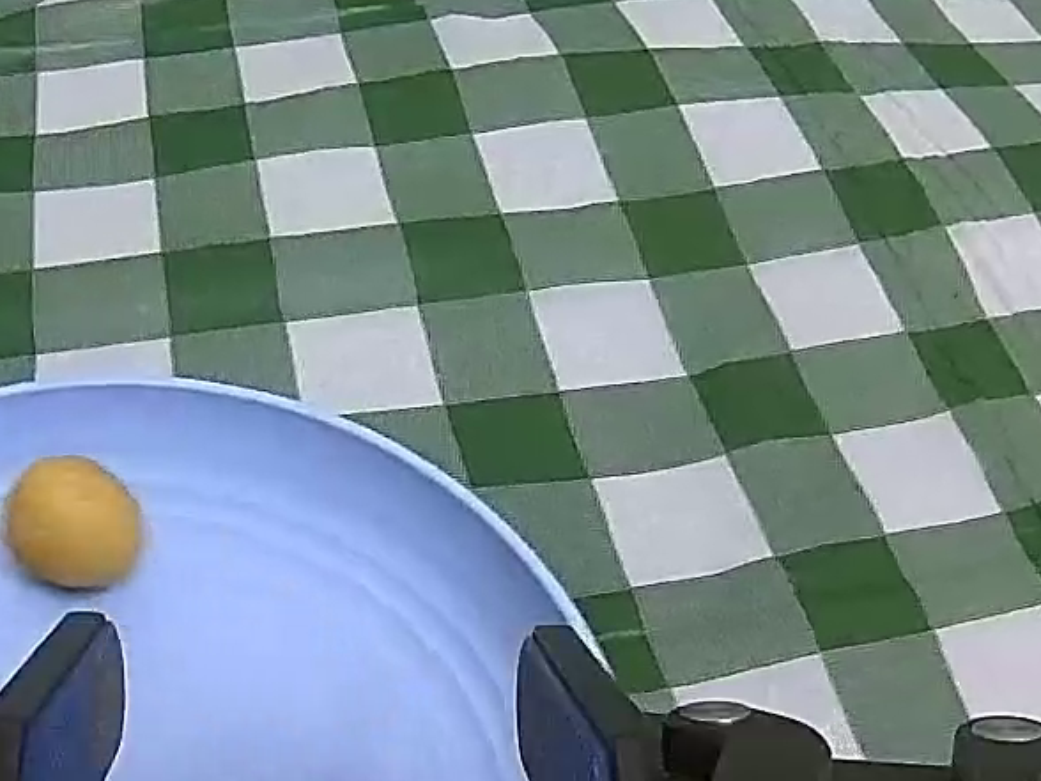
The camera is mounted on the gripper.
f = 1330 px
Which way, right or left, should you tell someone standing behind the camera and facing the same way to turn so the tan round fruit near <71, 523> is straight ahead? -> Left.
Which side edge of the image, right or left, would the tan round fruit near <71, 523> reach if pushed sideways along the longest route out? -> Right.
